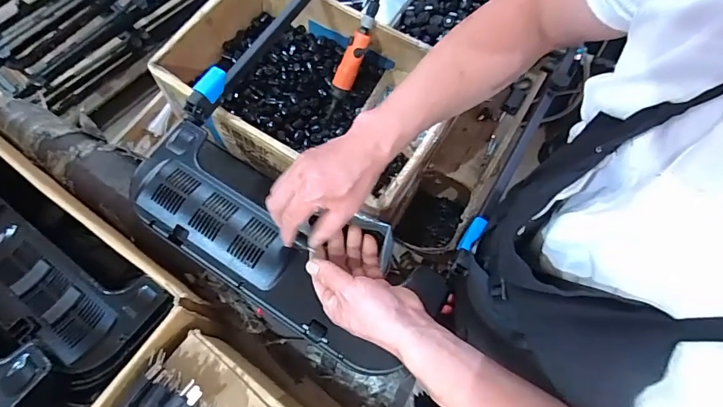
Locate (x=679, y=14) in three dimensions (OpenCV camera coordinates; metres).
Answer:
(0.194, -0.117, 0.275)

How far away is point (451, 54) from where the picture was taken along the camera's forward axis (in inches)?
17.86

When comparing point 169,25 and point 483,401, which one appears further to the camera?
point 169,25

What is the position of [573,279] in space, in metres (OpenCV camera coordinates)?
(0.171, 0.061, 0.360)

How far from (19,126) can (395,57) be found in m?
0.705

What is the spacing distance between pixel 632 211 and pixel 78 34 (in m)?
1.800

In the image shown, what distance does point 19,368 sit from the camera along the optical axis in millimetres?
485

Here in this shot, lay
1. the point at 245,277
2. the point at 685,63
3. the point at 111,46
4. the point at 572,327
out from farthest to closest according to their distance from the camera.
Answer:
the point at 111,46, the point at 245,277, the point at 572,327, the point at 685,63

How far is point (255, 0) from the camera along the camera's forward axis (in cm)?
91.5

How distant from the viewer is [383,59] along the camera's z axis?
0.889 meters

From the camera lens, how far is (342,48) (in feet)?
3.050

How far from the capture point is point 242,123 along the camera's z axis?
2.300 ft

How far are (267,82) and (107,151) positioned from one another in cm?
36.6

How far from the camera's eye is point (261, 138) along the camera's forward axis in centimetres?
70.4

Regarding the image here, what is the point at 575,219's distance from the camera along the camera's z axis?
343 mm

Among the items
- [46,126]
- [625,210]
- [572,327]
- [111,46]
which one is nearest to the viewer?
[625,210]

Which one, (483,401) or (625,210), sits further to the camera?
(483,401)

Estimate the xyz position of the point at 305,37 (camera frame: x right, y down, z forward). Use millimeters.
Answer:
(-130, -377, 927)

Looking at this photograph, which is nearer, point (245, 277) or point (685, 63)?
point (685, 63)

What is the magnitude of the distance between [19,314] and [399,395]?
0.538 metres

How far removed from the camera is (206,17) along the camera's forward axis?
79.6 centimetres

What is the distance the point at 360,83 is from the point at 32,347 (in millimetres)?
742

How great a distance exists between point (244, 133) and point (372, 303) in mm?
418
